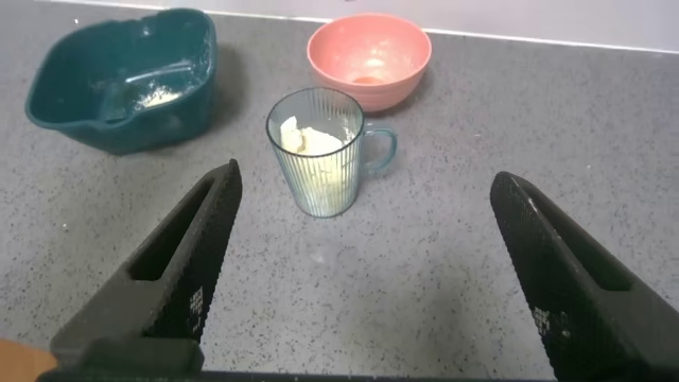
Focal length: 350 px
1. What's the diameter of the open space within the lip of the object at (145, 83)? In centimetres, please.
20.4
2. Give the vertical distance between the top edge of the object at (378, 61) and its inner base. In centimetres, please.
6.3
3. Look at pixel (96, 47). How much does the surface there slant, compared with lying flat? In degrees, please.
74
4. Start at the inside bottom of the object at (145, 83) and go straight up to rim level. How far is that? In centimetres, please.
7.7
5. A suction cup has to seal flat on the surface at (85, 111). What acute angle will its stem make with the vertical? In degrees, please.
68
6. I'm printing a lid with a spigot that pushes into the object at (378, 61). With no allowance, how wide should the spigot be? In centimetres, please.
13.7
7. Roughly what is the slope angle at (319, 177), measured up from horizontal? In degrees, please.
86
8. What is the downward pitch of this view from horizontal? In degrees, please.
55
